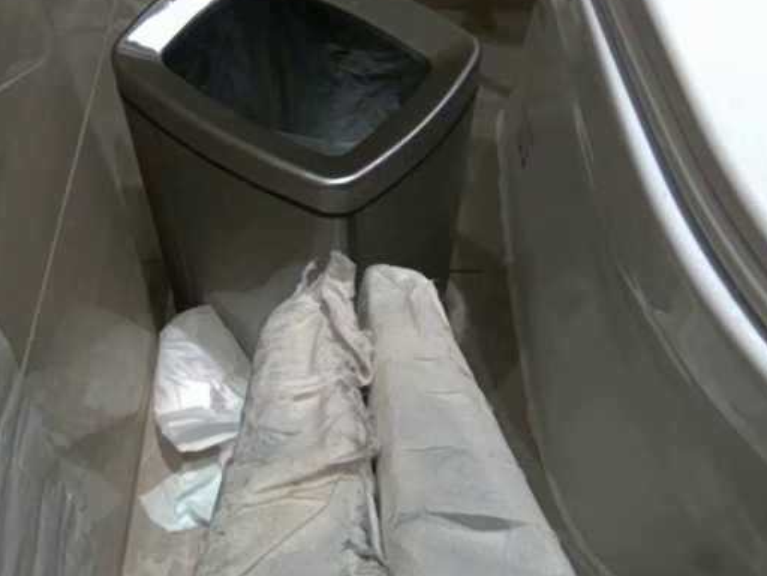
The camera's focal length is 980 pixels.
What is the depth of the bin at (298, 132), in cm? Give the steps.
Real span ≈ 24.5 cm
Edge pixels: (143, 175), (475, 84)
Span in pixels = √((475 - 143)² + (175 - 84)²) = 344 px
Depth = focal length · real span / span in pixels = 980 · 24.5 / 344 = 69.8 cm
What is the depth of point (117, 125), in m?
0.742
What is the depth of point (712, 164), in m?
0.395
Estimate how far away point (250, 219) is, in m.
0.680
